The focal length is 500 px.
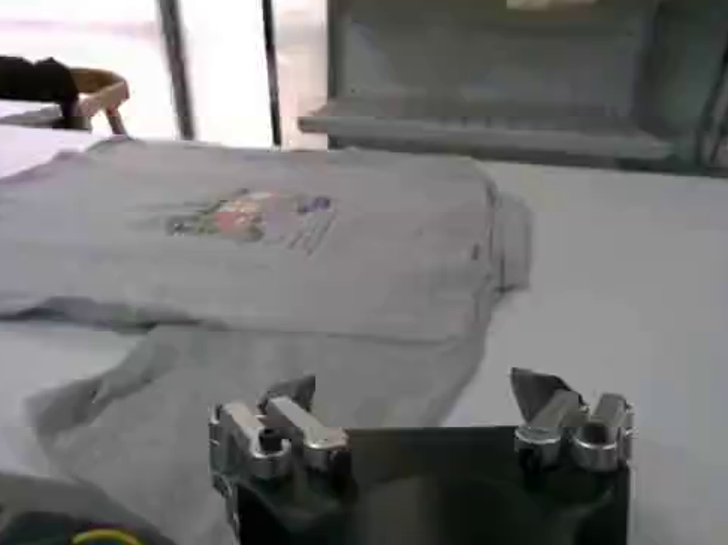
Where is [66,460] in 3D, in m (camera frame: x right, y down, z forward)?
(-0.135, 0.086, 0.234)

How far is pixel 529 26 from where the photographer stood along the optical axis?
4.543ft

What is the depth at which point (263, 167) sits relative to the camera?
25.73 inches

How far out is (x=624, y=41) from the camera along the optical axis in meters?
1.341

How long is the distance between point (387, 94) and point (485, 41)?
0.330 meters

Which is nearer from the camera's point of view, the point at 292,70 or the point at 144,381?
the point at 144,381

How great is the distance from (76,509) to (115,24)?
220.1 cm

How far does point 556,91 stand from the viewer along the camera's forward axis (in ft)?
4.726

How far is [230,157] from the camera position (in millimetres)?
694

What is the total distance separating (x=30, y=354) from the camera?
308 millimetres

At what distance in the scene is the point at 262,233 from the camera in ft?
1.525

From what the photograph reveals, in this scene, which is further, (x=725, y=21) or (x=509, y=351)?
(x=725, y=21)

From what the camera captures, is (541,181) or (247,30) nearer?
(541,181)

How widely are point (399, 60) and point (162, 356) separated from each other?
1.420 metres

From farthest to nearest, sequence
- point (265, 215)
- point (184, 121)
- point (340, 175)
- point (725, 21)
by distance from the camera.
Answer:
point (184, 121), point (725, 21), point (340, 175), point (265, 215)

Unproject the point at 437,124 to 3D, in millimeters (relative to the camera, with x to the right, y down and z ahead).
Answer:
(183, -366, 1223)

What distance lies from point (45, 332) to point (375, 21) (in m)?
1.417

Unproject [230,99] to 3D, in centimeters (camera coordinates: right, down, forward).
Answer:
(-50.6, -66.4, 195.4)

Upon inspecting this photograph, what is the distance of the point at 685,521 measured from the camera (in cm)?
19.4

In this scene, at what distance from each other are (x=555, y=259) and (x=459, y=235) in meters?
0.090

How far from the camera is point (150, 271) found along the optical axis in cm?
39.6

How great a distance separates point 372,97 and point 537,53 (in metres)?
0.499

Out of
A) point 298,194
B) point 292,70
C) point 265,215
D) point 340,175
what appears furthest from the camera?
point 292,70
